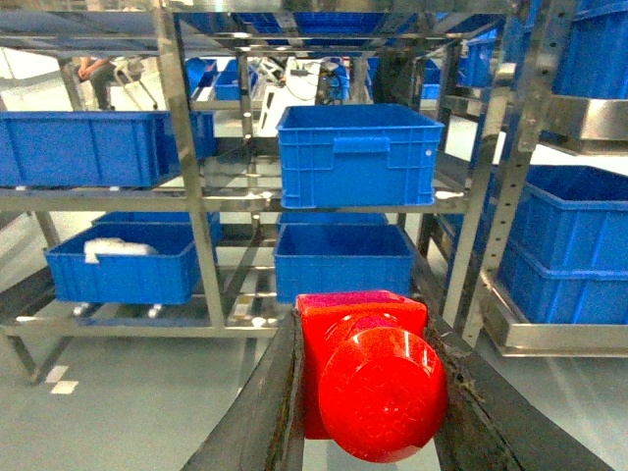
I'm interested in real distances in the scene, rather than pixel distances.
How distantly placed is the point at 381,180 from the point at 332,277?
46.6 cm

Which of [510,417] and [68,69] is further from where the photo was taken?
[68,69]

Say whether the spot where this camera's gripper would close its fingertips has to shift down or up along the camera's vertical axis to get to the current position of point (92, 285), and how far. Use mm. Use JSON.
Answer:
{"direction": "down", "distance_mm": 99}

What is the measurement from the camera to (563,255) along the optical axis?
932 mm

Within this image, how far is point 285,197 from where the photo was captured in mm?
810

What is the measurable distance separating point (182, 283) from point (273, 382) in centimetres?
121.0

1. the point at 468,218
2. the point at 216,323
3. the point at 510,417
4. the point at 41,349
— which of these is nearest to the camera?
the point at 510,417

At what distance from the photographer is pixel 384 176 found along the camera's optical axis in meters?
0.792

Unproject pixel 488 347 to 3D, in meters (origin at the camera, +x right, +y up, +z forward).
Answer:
(0.619, -0.378, 1.443)

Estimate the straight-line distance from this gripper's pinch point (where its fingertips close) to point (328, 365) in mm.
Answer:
28

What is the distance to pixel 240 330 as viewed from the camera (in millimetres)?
1142

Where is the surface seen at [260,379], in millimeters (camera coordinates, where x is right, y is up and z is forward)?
(-11, -25, 73)

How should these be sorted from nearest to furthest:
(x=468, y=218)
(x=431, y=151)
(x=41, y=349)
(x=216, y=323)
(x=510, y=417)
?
(x=510, y=417), (x=431, y=151), (x=468, y=218), (x=216, y=323), (x=41, y=349)

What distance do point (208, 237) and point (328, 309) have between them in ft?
3.072

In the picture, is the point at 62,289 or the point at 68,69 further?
the point at 68,69

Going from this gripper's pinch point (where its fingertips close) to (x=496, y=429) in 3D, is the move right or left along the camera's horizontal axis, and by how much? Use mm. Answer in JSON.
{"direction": "right", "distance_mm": 20}

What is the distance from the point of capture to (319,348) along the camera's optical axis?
0.279 feet

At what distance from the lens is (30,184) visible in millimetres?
972

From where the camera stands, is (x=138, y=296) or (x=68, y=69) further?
(x=68, y=69)

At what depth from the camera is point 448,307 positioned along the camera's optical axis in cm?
109.3

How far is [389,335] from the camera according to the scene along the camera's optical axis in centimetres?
7.5

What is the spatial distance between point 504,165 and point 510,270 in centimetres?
36.6

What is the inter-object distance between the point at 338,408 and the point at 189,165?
0.883 meters

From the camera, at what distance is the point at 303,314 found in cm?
9.4

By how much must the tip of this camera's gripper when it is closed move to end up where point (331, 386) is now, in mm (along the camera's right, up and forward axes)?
(-7, -3, -29)

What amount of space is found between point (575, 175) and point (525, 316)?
593 millimetres

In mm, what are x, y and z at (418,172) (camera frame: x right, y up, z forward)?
(199, 147, 792)
